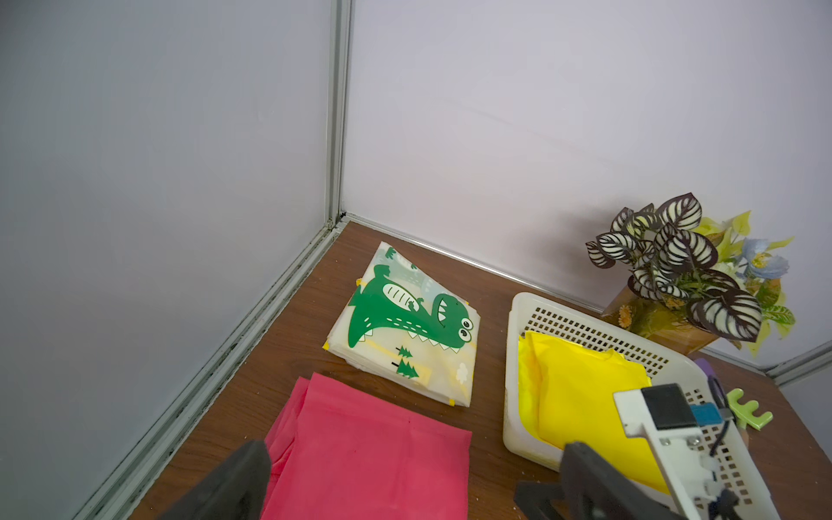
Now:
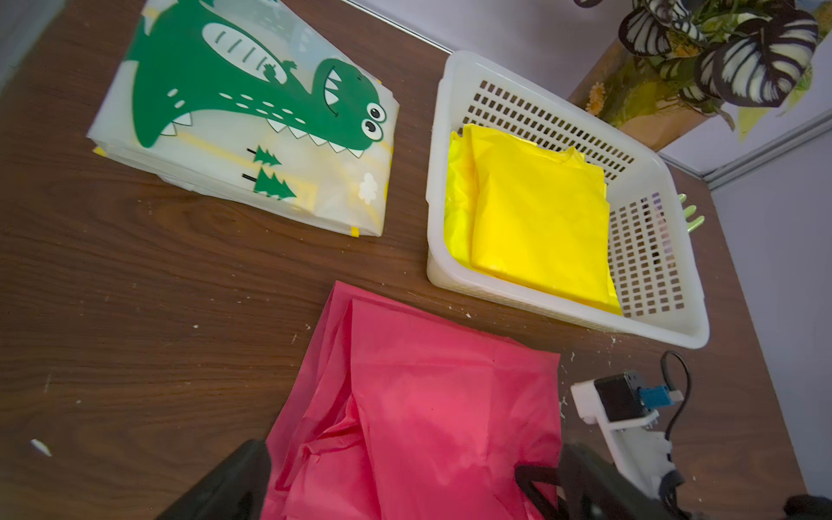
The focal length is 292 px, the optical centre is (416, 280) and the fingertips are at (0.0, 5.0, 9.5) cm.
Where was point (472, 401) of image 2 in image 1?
out of view
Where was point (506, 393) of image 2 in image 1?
out of view
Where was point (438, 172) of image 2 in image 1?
[512, 365]
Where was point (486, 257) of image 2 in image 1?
[550, 429]
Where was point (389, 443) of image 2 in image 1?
out of view
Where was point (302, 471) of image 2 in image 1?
out of view
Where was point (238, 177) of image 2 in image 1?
[389, 364]
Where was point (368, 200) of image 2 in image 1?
[461, 381]
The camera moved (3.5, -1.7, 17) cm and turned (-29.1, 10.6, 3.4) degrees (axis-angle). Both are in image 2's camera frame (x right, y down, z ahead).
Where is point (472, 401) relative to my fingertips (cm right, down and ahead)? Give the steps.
Match in image 1: out of view, so can't triangulate
Depth ≈ 29.3 cm
Right of the camera ≈ 5.6 cm
Down from the camera ≈ 11.3 cm
From the fingertips = (right, down, depth) - fingertips = (5.6, 11.3, 29.3) - (0.0, 5.0, 9.5) = (5.6, 6.3, 19.8) cm
Between the fingers? no
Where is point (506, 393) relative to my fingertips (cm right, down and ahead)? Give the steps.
Match in image 1: out of view, so can't triangulate
Depth ≈ 31.0 cm
Right of the camera ≈ 9.5 cm
Down from the camera ≈ 11.2 cm
From the fingertips = (right, down, depth) - fingertips = (9.5, 11.2, 31.0) - (0.0, 5.0, 9.5) = (9.5, 6.2, 21.5) cm
Between the fingers? no
